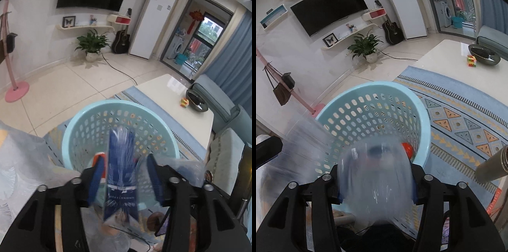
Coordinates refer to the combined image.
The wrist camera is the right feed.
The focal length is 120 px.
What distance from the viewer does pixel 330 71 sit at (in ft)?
5.018

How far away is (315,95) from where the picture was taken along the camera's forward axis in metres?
1.548

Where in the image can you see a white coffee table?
(493, 81)

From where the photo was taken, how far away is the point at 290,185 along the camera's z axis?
56 millimetres

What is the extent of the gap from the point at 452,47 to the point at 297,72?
1.765 meters

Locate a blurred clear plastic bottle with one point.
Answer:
[376,180]

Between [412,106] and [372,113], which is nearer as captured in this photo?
[412,106]

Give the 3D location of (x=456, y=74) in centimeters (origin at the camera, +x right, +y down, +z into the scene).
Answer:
(41.1, -27.8, 51.7)

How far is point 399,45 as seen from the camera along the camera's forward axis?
1841mm

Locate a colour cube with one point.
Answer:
(471, 61)

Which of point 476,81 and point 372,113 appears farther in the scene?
point 476,81

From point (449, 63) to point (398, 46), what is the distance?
1633 mm

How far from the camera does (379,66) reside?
1575mm

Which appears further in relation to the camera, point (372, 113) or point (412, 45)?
point (412, 45)

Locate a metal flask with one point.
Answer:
(499, 165)

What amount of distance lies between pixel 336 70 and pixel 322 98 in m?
0.492

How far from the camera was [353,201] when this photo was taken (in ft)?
0.224

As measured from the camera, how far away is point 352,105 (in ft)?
1.015

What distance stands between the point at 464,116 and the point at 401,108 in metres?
0.321

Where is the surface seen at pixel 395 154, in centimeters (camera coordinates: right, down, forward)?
(1.0, 2.3, 9.2)

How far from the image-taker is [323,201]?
52 mm

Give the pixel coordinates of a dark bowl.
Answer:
(484, 54)
